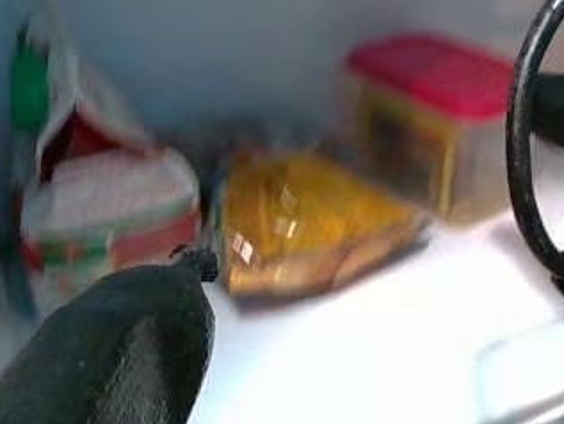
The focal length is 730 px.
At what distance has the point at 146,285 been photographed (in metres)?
0.09

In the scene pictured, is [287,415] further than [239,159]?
No

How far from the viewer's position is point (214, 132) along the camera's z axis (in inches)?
14.33

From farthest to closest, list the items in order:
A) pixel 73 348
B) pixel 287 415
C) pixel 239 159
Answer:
pixel 239 159 > pixel 287 415 > pixel 73 348

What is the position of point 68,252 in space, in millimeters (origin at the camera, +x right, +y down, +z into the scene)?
(-76, 15, 271)

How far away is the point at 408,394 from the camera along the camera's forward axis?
0.791 ft

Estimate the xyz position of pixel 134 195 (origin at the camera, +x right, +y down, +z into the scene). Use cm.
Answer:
(-5.3, -0.6, 27.3)

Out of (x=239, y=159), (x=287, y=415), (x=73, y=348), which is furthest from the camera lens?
(x=239, y=159)

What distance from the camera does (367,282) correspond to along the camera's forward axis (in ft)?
0.93

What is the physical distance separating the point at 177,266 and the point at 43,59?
214 millimetres

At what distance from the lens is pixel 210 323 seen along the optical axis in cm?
10.1

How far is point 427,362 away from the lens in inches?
9.92

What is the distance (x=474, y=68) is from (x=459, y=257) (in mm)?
121

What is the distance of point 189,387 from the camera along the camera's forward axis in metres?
0.10

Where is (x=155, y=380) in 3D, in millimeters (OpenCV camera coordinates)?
(-14, 19, 82)

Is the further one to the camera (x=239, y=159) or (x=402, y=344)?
(x=239, y=159)

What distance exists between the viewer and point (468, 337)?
26.0 cm

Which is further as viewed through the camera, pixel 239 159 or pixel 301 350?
pixel 239 159

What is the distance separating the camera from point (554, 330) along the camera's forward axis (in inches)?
10.28

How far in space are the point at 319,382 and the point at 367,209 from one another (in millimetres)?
87

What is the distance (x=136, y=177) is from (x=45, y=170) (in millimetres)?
31

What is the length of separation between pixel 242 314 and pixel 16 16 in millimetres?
151

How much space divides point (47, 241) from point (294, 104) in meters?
0.16
